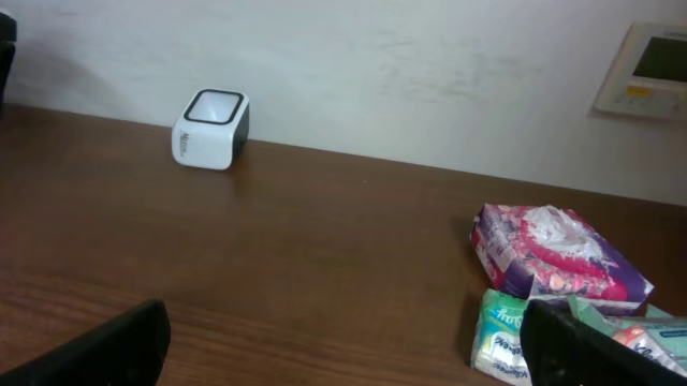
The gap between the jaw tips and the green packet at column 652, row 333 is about 31 centimeters.
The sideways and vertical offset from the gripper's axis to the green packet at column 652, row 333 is 24 centimeters right and 14 centimeters down.
